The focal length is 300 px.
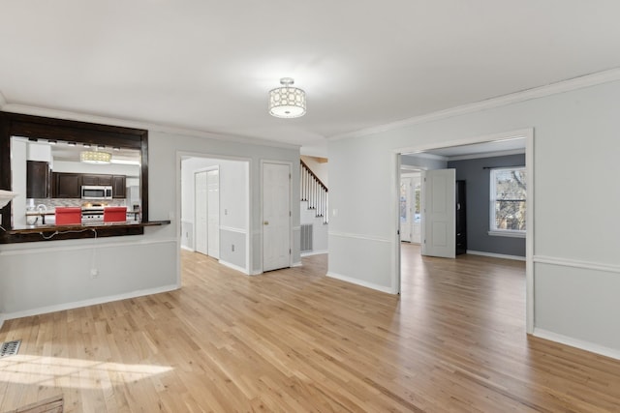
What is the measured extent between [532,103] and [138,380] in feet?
14.7

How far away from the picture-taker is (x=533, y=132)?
3.18 metres

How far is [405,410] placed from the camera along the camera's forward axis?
203 cm

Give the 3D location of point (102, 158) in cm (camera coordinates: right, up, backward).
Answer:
(-313, 73, -458)

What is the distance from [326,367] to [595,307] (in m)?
2.55

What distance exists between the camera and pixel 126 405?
6.89 feet

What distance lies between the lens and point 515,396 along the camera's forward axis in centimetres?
217

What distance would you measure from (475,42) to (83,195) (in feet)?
25.4

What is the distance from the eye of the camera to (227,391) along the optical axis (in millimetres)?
2256

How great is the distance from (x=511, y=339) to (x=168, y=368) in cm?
326

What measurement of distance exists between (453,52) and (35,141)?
490cm

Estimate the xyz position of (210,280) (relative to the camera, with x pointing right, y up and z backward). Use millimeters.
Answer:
(-1733, -1302, -5312)

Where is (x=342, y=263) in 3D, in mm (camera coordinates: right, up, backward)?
(573, -1009, -5371)

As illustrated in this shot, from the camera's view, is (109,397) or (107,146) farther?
(107,146)

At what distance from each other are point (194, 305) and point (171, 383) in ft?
6.01

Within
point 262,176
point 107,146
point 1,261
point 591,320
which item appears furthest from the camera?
point 262,176

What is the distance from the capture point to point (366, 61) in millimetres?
2500

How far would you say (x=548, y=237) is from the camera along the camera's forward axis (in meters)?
3.11

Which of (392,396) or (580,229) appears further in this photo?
(580,229)

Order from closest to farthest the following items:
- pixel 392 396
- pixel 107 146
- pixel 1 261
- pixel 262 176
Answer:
pixel 392 396
pixel 1 261
pixel 107 146
pixel 262 176

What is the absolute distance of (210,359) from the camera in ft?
8.91

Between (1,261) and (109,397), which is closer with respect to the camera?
(109,397)

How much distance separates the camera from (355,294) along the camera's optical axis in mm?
4543
